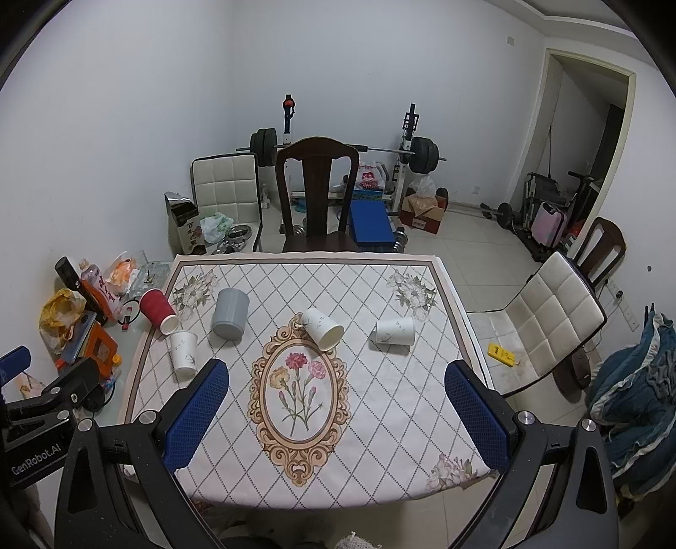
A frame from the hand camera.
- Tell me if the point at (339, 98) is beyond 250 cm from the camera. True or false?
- False.
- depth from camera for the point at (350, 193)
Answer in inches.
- 52.8 in.
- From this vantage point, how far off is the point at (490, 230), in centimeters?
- 247.8 cm.
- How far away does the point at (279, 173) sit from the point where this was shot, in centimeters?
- 120.0 cm.
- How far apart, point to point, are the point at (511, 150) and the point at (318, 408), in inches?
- 122.7 in.
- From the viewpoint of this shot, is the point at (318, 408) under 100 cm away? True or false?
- True.
